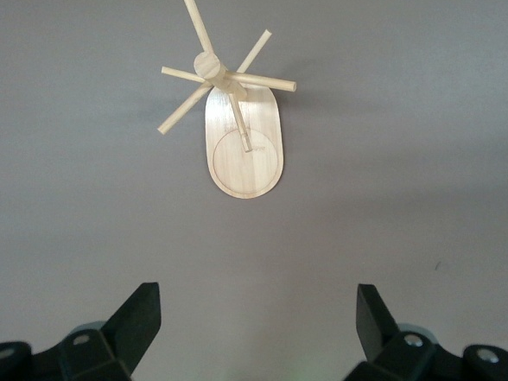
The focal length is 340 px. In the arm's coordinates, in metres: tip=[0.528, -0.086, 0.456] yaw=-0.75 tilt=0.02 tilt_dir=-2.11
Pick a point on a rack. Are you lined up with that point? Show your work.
Rack: pixel (244, 138)
Spot straight below the gripper: (272, 183)
Gap right in the image ≈ -0.032 m
Gap up in the image ≈ 0.082 m
Image right, in the arm's axes = (cos(yaw), sin(yaw)) = (cos(-0.75), sin(-0.75)) = (0.732, -0.682)
Image up, in the arm's axes = (-sin(yaw), cos(yaw)) = (0.682, 0.732)
Move = gap right × image right + gap up × image up = -0.032 × (0.732, -0.682) + 0.082 × (0.682, 0.732) = (0.033, 0.082) m
New position = tip + move = (0.528, -0.086) + (0.033, 0.082) = (0.561, -0.004) m
Distance to move = √(0.033² + 0.082²) = 0.088 m
Lined up (within 0.02 m)? 0.088 ≥ 0.02, so no
